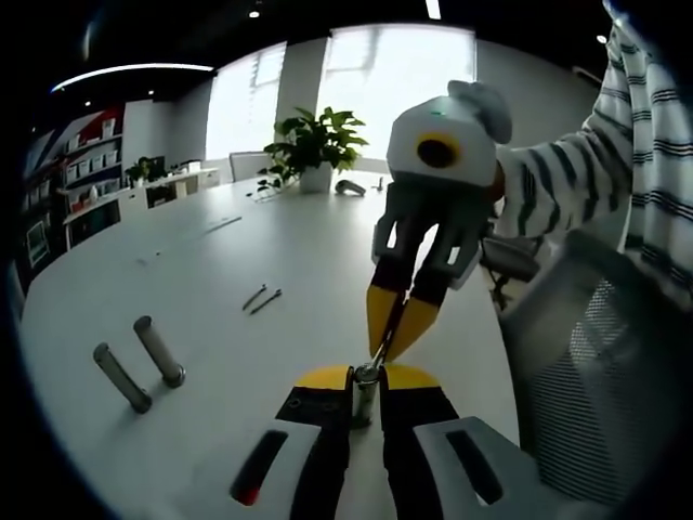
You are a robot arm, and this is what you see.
farther from camera (the pin seen at (365, 399) vs the potted plant seen at (321, 135)): The potted plant
depth to the spot at (265, 254): 14.3 inches
the spot at (467, 206) distance from viewpoint: 5.9 inches
farther one between the spot at (221, 340) and the spot at (216, 273): The spot at (216, 273)
the spot at (192, 139)/the spot at (280, 371) farther from lens: The spot at (192, 139)
the spot at (291, 212) camera depth: 23.4 inches
